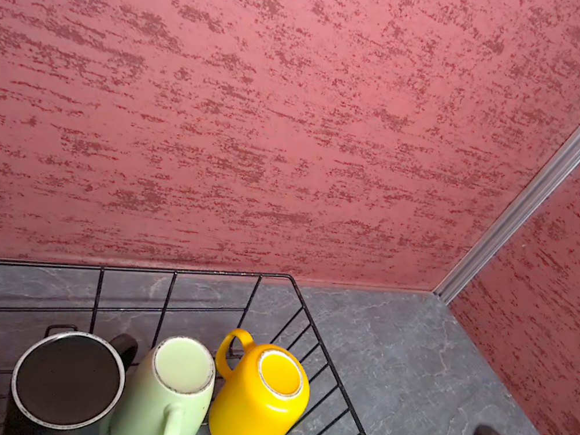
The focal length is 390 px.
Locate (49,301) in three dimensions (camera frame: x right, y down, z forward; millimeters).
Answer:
(-298, 98, 467)

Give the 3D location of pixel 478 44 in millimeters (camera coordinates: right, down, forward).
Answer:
(262, -226, 560)

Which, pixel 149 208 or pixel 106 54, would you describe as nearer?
pixel 106 54

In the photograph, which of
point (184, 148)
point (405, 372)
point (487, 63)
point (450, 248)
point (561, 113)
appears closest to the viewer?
point (184, 148)

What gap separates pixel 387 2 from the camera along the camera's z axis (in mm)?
471

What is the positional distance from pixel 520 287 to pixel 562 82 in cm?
40.2

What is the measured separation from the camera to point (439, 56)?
1.800 ft

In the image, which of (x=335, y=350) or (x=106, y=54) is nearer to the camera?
(x=106, y=54)

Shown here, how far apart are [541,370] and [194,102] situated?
2.718 feet

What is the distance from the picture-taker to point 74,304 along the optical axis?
1.573 ft

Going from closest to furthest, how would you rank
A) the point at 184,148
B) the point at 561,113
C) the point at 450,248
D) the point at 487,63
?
the point at 184,148
the point at 487,63
the point at 561,113
the point at 450,248

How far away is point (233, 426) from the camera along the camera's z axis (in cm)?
38.6

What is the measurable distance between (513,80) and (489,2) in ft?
0.507

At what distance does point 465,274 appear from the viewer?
3.101 feet

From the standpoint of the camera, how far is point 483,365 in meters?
0.811

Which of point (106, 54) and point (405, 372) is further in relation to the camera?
point (405, 372)

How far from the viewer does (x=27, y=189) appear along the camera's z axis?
45.6 cm

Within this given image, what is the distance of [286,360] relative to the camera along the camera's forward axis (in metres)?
0.412

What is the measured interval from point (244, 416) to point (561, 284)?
2.386 feet

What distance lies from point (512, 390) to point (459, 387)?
0.688 ft

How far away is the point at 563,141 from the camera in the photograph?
31.34 inches

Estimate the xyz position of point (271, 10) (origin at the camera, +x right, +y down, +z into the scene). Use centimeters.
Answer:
(-2.2, -21.1, 42.9)

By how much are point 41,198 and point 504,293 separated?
0.909m
